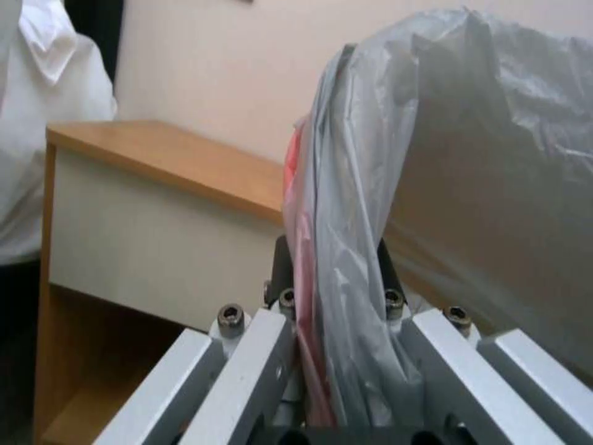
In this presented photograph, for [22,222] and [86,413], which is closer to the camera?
[22,222]

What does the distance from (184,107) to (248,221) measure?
426 mm

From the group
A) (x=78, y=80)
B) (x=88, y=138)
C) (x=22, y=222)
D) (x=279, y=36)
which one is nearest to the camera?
(x=88, y=138)

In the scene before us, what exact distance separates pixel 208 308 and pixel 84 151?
0.669 ft

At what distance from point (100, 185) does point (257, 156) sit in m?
0.38

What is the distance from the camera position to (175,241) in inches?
14.99

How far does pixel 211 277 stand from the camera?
39.1 centimetres

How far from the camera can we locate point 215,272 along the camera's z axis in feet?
1.28

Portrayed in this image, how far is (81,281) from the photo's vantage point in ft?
1.34

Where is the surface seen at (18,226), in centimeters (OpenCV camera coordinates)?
(-39.5, 0.2, 42.9)

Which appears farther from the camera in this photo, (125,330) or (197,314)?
(125,330)

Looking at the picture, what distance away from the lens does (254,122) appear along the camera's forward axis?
0.69 m

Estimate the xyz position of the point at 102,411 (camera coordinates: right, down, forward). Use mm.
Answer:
(-357, 258, 555)

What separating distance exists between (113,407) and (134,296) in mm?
269

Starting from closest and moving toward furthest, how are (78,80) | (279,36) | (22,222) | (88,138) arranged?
(88,138)
(22,222)
(78,80)
(279,36)

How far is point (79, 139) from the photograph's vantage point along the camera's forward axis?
351 millimetres

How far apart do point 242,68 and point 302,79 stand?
133mm

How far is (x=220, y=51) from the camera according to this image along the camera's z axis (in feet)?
2.17

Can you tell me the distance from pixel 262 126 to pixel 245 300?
0.39m

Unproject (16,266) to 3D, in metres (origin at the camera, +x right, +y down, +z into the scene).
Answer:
(-0.421, 0.048, 0.454)

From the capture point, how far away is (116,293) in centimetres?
40.8

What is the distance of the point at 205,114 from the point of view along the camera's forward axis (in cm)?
69.2
